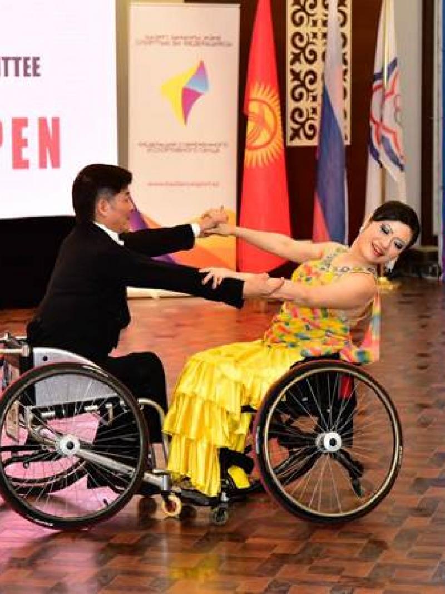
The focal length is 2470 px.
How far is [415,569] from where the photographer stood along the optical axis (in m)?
6.49

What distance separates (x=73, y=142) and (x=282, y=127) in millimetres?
2182

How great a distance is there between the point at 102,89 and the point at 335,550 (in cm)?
918

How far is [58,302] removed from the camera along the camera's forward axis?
24.1 ft

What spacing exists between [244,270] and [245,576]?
1008 centimetres

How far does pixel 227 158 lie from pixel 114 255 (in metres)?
9.32

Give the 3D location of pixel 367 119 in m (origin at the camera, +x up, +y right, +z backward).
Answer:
(1.29, 1.06, -17.95)

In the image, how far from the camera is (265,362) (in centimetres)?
733

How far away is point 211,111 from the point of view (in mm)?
16396

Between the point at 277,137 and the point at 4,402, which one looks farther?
the point at 277,137

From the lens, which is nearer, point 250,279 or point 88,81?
point 250,279

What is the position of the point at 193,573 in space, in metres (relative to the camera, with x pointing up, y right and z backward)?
(-0.73, -0.08, -6.51)

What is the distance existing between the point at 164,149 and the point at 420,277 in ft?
8.46

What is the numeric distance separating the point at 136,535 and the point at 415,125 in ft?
37.8

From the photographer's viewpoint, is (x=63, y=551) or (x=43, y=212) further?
(x=43, y=212)

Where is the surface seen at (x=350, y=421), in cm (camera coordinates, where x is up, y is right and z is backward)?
(-37, 38, -742)

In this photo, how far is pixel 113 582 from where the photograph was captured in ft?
21.0

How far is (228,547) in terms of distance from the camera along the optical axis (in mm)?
6900

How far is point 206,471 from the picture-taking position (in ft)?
23.6

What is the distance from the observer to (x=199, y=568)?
658 cm

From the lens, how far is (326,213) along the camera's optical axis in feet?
54.8
